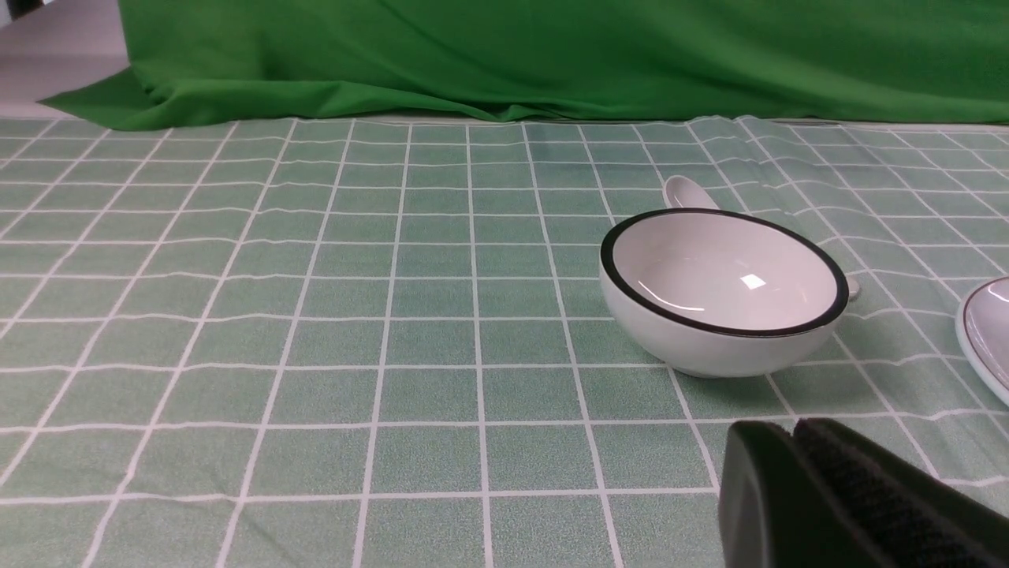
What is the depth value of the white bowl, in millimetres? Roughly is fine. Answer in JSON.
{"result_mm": 368}
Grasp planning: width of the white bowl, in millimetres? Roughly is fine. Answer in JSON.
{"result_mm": 112}
